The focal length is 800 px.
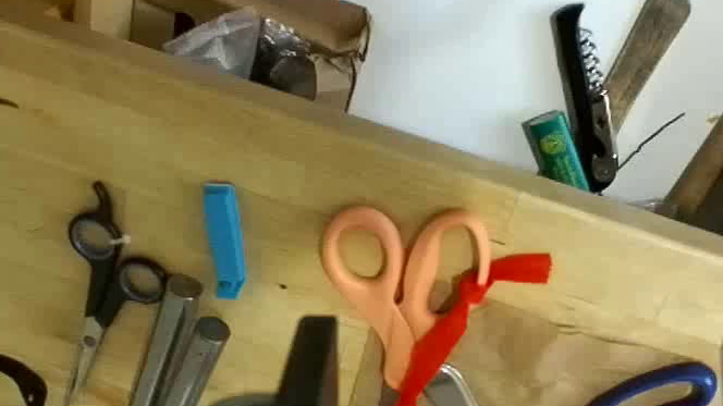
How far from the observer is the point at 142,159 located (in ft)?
1.36

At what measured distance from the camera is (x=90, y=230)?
0.44 metres

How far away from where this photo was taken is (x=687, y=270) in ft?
1.22

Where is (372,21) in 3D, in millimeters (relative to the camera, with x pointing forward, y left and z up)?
(556, -8, 124)

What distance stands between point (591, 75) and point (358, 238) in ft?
0.75

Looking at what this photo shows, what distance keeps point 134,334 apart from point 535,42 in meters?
0.32

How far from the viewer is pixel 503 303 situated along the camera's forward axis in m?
0.40

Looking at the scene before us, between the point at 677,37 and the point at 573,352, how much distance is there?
0.23 m

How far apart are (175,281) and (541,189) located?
0.20 m

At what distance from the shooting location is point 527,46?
1.768 feet

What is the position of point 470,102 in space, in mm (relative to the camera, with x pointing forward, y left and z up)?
(565, -77, 70)

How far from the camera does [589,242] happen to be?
37.8 centimetres

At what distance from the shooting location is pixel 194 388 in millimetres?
438

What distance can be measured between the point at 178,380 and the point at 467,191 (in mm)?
193

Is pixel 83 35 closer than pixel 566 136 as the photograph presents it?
Yes

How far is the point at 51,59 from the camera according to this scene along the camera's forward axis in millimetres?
400

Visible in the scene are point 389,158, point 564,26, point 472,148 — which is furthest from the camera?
point 472,148

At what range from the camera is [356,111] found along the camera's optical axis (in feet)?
1.93

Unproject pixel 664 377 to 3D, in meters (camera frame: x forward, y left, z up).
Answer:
(0.393, -0.154, -0.088)

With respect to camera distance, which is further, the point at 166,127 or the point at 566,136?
the point at 566,136

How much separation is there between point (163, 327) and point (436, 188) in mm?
173

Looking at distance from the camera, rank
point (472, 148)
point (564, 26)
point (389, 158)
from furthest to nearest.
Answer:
point (472, 148) → point (564, 26) → point (389, 158)

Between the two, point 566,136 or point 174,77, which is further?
point 566,136
